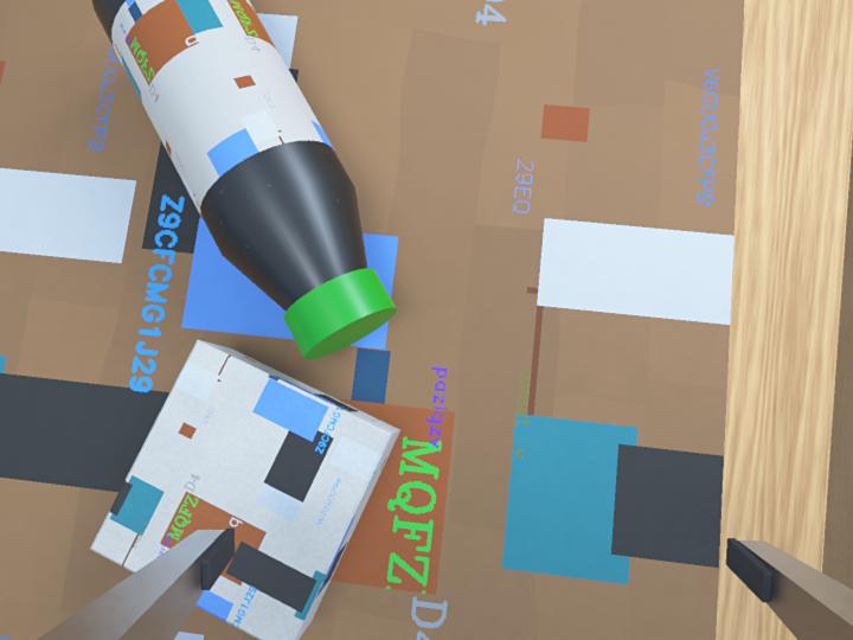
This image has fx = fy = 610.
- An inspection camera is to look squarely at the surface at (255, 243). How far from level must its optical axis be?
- 55 degrees
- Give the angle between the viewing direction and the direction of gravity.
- 9 degrees
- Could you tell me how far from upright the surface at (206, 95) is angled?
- 86 degrees
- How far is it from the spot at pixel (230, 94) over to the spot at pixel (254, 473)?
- 10 cm
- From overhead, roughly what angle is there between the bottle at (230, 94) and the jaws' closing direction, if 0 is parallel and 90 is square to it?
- 60 degrees
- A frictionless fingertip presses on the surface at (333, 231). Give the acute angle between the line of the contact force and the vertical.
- 42 degrees
